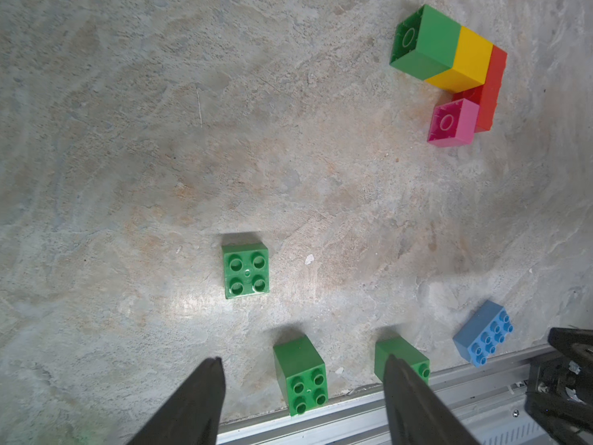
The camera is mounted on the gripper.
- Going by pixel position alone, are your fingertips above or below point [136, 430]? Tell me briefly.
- In the photo, the fingertips are above point [136, 430].
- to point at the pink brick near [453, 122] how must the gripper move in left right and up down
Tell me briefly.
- It needs 0.131 metres right and 0.050 metres up.
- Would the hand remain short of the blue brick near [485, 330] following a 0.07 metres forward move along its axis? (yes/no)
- yes
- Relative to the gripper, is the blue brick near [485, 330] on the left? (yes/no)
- no
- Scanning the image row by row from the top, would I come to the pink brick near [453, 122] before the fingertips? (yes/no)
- Yes.
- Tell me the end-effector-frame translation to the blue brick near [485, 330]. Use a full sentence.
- Move the gripper 0.202 metres right, 0.152 metres down and 0.150 metres forward.
